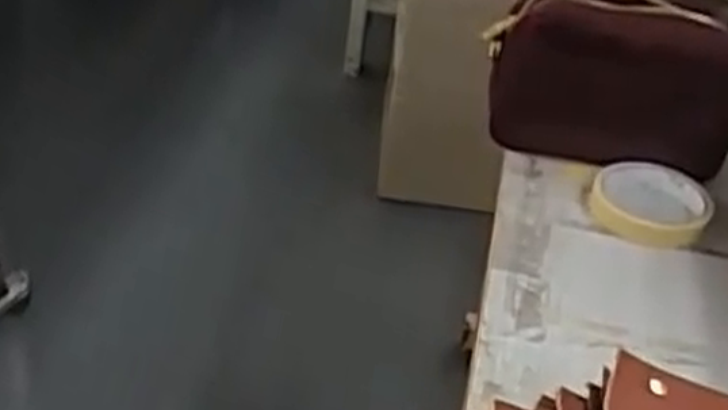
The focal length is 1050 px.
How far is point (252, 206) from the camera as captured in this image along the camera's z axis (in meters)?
1.938

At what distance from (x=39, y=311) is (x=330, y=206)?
0.570m

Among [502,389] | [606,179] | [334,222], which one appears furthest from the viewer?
[334,222]

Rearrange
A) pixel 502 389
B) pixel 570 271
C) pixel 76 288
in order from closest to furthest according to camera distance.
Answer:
pixel 502 389
pixel 570 271
pixel 76 288

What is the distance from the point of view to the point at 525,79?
854mm

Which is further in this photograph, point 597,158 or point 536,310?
point 597,158

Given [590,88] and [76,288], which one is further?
[76,288]

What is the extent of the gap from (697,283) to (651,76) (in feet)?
0.529

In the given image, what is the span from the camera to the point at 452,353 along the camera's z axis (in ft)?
5.343

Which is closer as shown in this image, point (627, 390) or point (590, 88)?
point (627, 390)

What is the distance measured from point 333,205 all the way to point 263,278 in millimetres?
227

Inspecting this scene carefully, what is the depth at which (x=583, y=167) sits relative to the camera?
867 millimetres

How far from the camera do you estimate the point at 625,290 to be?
74.4cm

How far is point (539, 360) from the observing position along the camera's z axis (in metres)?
0.689

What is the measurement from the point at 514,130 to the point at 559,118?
0.043m

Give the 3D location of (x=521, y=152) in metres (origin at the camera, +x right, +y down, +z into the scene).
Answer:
(0.131, -0.044, 0.881)

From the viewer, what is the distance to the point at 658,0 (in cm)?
84.9

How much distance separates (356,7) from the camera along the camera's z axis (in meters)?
2.153

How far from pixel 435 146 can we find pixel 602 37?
39.15 inches

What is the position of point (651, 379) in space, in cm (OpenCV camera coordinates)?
(15.5, 9.5, 57.4)

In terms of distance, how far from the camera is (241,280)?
5.903 feet

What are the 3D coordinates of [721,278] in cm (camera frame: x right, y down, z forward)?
(25.5, 5.2, 76.2)

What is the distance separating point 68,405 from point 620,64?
1145 millimetres
